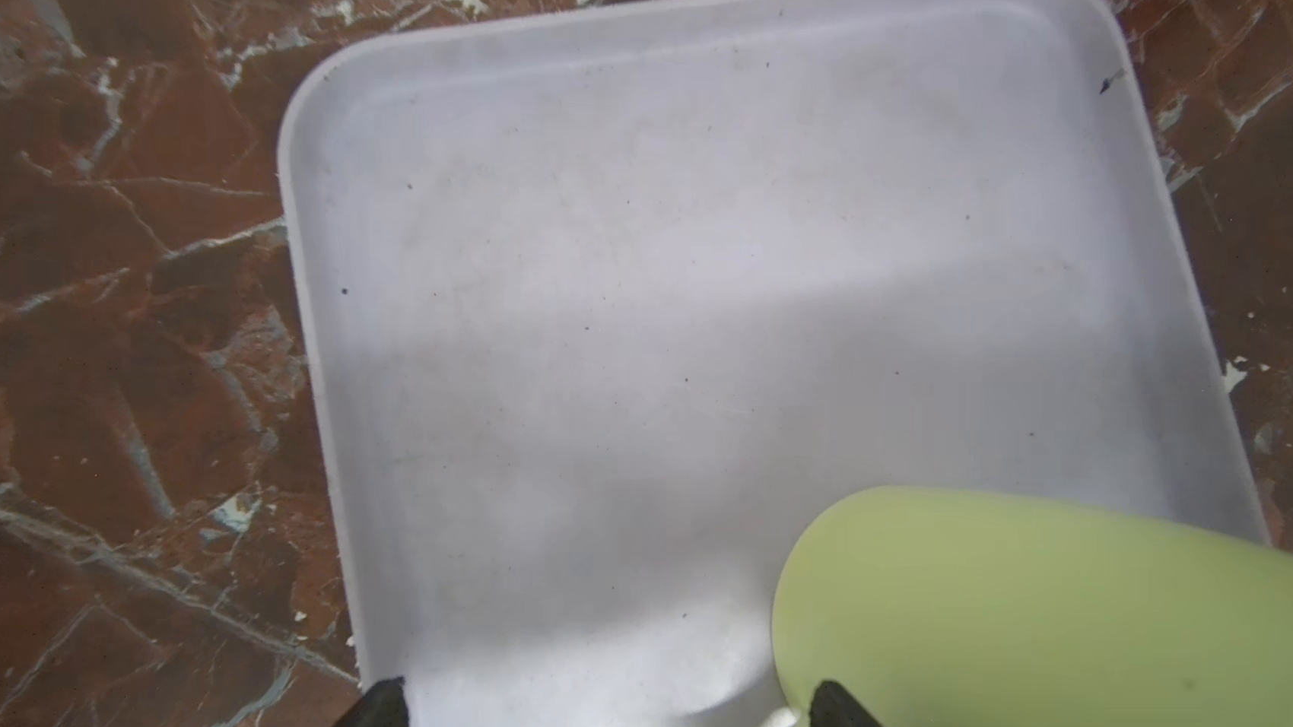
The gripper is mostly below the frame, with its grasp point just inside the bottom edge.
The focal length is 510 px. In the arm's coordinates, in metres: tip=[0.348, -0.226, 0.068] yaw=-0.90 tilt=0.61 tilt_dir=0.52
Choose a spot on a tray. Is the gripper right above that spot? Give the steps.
Tray: at (721, 261)
Spot straight below the gripper: (590, 637)
Gap right in the image ≈ 0.041 m
Gap up in the image ≈ 0.107 m
Image right, in the arm's axes = (cos(yaw), sin(yaw)) = (cos(-0.90), sin(-0.90)) = (0.622, -0.783)
Image up, in the arm's axes = (-sin(yaw), cos(yaw)) = (0.783, 0.622)
Move = gap right * image right + gap up * image up = 0.041 * (0.622, -0.783) + 0.107 * (0.783, 0.622) = (0.109, 0.034) m
New position = tip + move = (0.348, -0.226) + (0.109, 0.034) = (0.457, -0.192) m
Length of the move = sqrt(0.109^2 + 0.034^2) = 0.114 m
Lined up (within 0.02 m)? 0.114 >= 0.02, so no
